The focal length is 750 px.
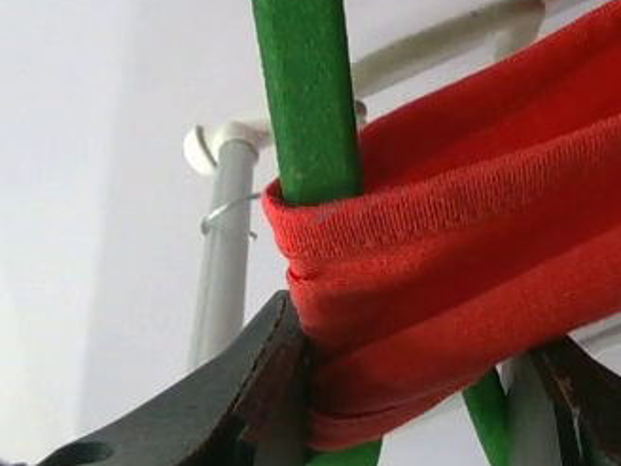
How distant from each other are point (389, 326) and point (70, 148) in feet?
1.63

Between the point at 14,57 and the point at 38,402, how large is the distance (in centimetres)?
31.5

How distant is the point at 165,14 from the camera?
1.711 ft

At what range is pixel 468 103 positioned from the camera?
0.12 metres

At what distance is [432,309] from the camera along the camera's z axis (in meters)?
0.12

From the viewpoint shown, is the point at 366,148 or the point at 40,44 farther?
the point at 40,44

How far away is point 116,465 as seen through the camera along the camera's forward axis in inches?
2.71

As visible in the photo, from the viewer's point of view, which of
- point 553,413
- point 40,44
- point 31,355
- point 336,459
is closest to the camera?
point 553,413

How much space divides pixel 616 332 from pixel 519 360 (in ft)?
1.79

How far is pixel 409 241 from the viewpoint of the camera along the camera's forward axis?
0.11 meters

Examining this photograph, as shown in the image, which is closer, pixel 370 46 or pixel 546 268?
pixel 546 268

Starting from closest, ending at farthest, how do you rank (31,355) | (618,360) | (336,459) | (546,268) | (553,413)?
1. (553,413)
2. (546,268)
3. (336,459)
4. (618,360)
5. (31,355)

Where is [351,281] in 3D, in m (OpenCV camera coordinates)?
(0.006, 0.007, 0.114)

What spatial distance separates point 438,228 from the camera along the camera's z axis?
0.11 metres

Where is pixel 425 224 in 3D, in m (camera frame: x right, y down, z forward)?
(0.017, -0.001, 0.108)

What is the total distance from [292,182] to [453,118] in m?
0.03

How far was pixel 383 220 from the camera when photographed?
10.9 cm

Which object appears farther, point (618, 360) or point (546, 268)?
point (618, 360)

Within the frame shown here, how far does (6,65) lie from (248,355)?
0.49 meters

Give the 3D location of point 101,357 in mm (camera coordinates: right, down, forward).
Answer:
(-176, 106, 672)

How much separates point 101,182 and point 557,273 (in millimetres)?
518

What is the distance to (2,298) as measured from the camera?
2.107ft

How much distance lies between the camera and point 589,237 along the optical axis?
0.11 metres
